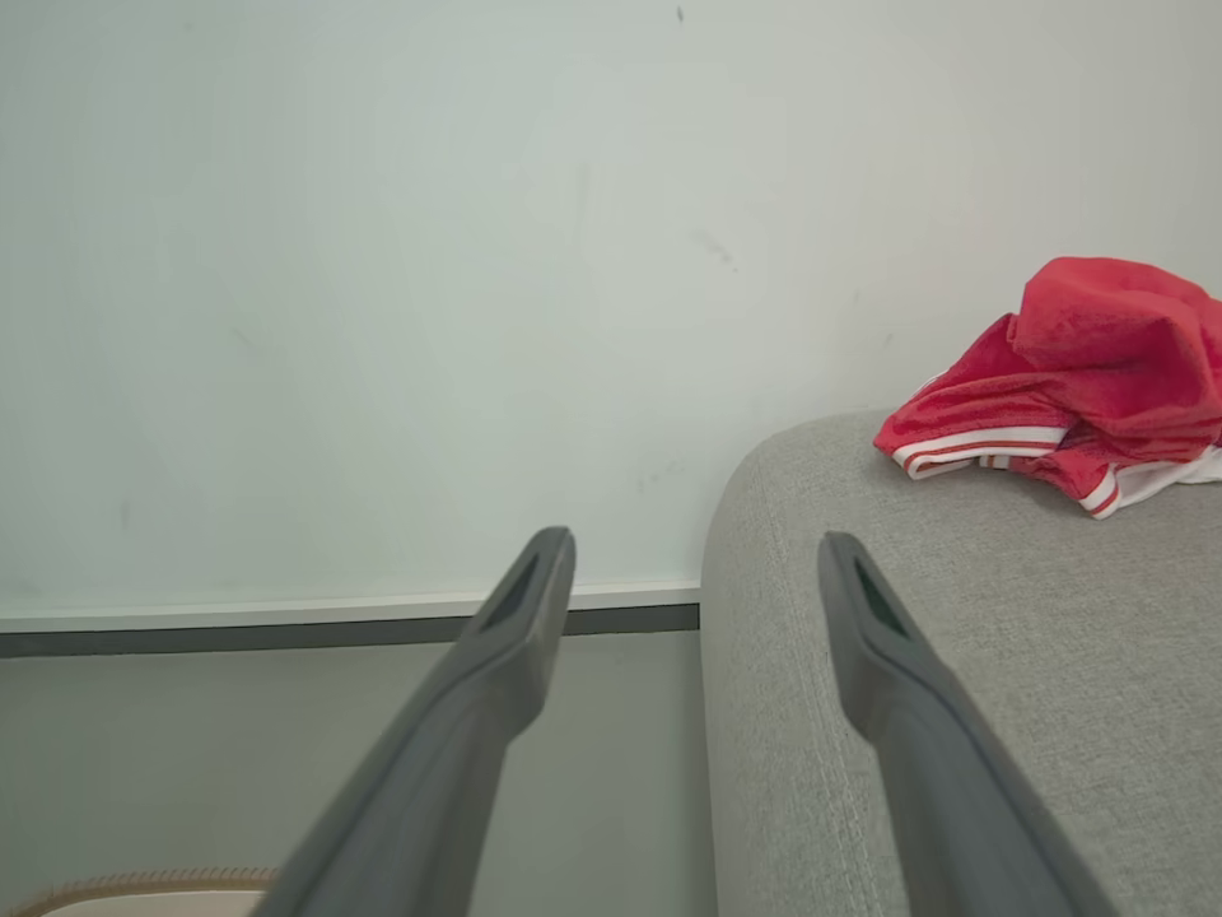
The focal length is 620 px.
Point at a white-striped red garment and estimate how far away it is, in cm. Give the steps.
Pixel: (1120, 390)
Edges: (1078, 501), (1129, 263)
Apparent span = sqrt((1129 - 1078)^2 + (501 - 263)^2) = 243 px
Physical span ≈ 11.0 cm
Depth = focal length * physical span / apparent span = 620 * 11.0 / 243 = 28.1 cm
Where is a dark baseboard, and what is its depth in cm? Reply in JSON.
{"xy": [651, 619], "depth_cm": 73.2}
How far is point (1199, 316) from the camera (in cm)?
26.1
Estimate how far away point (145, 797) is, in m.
0.58
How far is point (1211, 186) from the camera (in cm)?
50.6
